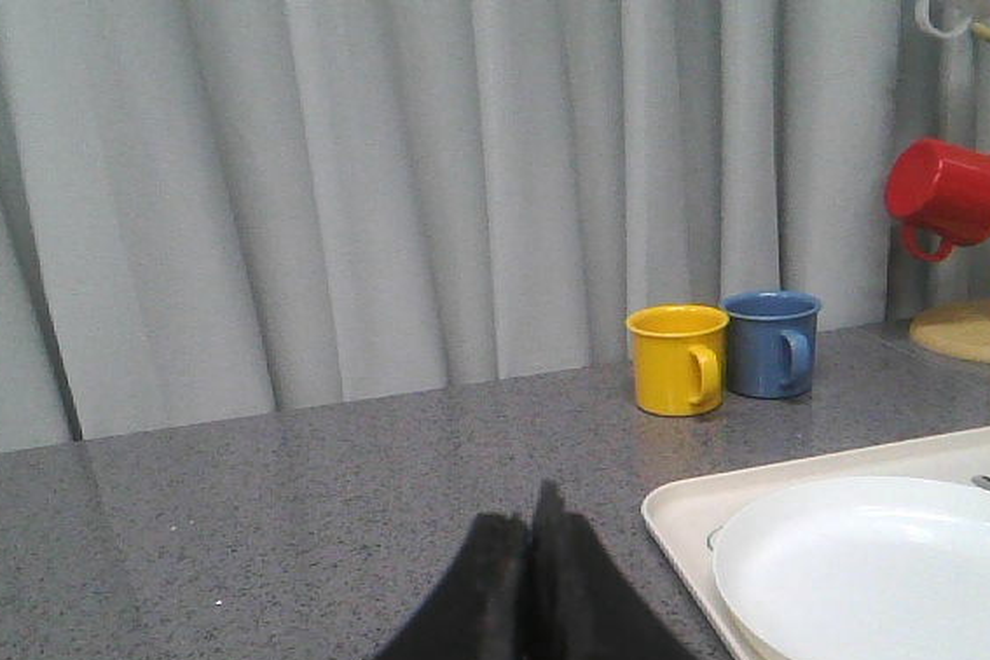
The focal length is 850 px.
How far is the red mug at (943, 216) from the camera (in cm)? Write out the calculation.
Real span: about 9.8 cm
Endpoints: (932, 261), (961, 148)
Apparent span = sqrt((961 - 932)^2 + (261 - 148)^2) = 117 px
Distance from the camera = focal length * real span / apparent span = 850 * 9.8 / 117 = 71.2 cm
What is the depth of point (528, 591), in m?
0.100
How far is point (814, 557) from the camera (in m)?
0.458
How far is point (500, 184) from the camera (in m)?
0.712
